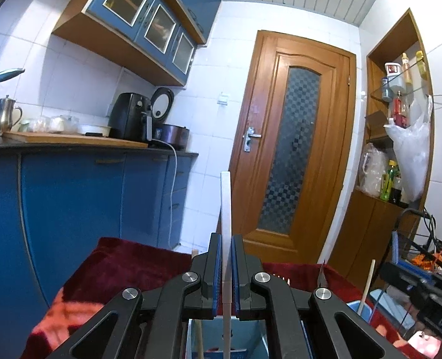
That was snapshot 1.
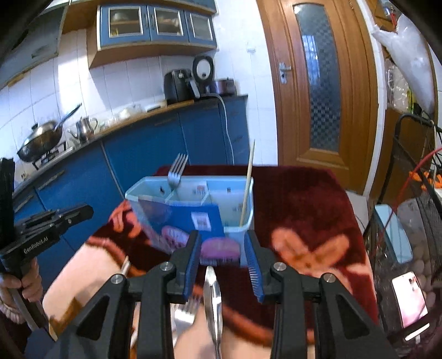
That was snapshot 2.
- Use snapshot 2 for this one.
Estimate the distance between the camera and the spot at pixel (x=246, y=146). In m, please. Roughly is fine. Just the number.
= 1.6
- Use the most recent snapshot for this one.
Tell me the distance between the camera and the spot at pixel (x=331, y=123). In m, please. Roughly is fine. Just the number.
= 1.0
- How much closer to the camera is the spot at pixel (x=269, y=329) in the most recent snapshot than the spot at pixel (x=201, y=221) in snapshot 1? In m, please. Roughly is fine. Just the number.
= 1.4
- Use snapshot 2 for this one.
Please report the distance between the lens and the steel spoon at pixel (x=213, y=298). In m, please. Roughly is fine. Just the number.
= 0.2
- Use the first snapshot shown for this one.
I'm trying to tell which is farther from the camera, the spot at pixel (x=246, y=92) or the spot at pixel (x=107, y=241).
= spot at pixel (x=246, y=92)
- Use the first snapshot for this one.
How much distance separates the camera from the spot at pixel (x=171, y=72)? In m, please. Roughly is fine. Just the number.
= 1.2
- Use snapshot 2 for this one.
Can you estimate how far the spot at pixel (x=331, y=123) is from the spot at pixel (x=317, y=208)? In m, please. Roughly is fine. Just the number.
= 1.1
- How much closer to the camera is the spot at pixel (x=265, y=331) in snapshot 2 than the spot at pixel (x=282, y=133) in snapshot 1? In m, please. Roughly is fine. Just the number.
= 1.2
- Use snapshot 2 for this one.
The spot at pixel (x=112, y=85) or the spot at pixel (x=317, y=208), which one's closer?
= spot at pixel (x=317, y=208)
